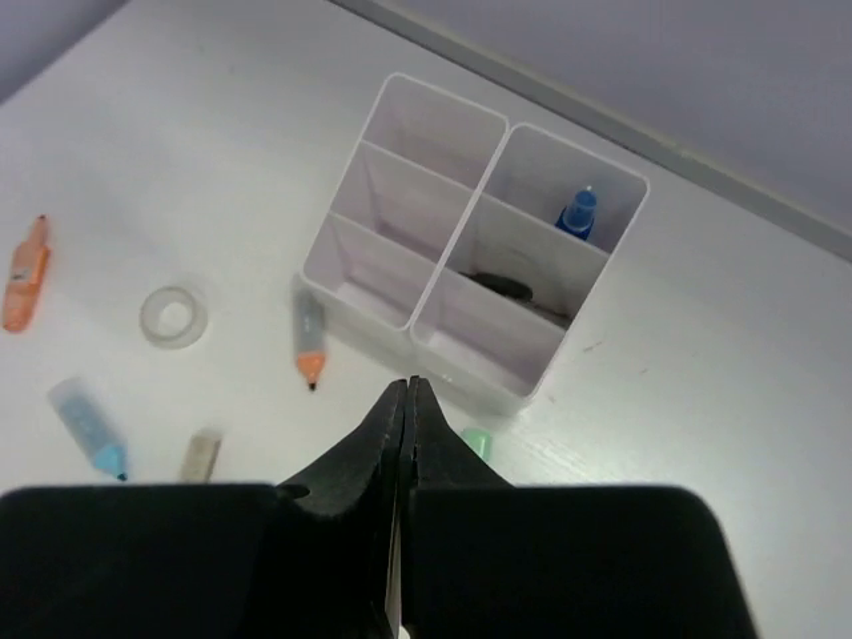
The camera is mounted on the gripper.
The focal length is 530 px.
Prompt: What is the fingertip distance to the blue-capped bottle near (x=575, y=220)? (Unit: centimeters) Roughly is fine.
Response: Something like 25 centimeters.

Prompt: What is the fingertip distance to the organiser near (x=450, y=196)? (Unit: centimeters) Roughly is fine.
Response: Something like 25 centimeters.

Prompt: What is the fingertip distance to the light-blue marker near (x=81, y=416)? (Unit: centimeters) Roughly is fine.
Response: Something like 38 centimeters.

